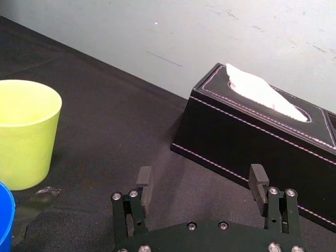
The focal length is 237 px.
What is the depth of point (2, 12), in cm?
83.8
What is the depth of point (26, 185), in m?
0.210
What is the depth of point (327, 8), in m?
0.515
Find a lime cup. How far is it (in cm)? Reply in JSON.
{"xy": [21, 132], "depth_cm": 16.8}
